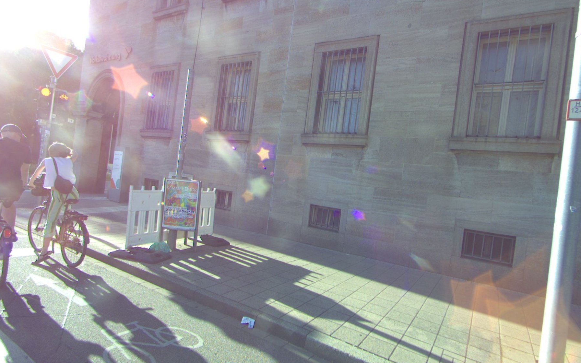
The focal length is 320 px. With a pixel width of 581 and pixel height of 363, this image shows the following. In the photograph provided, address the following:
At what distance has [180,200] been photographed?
580cm

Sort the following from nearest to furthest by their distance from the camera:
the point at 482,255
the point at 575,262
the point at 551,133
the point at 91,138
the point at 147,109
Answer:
the point at 575,262, the point at 551,133, the point at 482,255, the point at 147,109, the point at 91,138

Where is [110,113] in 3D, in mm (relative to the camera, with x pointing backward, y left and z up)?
(-14769, 8153, 2953)

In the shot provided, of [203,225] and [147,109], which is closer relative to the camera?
[203,225]

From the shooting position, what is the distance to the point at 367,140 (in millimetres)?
7098

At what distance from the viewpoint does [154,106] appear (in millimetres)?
11482

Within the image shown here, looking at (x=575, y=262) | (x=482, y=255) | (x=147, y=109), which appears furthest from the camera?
(x=147, y=109)

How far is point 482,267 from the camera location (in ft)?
18.8

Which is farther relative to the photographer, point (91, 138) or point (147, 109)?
point (91, 138)

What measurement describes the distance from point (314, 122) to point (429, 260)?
3911mm

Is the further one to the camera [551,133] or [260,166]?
[260,166]

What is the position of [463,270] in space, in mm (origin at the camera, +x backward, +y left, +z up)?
(-5893, -3243, -1613)

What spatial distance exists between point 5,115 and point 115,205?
3413 cm

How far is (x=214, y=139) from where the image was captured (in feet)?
31.2

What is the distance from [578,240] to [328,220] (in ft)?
16.6

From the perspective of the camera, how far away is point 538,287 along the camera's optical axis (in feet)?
17.3

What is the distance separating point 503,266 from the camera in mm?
5648

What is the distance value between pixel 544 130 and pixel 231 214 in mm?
7241

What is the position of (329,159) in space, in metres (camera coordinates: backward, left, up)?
(-7.58, -0.93, 0.50)

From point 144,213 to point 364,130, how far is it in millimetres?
4744

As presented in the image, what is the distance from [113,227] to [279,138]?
452cm

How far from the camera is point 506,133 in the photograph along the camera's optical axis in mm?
5977

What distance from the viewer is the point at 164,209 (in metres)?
5.81
